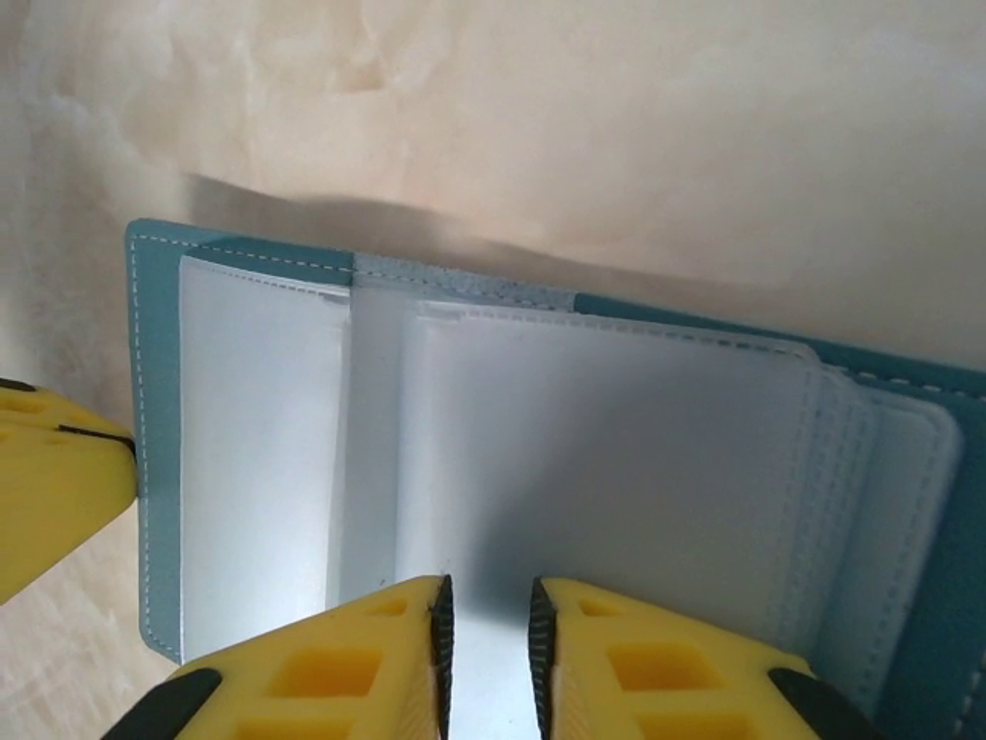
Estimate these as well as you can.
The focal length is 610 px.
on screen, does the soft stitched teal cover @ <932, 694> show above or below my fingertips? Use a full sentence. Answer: In the photo, the soft stitched teal cover @ <932, 694> is below the fingertips.
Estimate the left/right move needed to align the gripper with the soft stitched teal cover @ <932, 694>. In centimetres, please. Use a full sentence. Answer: Measured sideways from the fingers, the position of the soft stitched teal cover @ <932, 694> is 4.7 centimetres to the right.
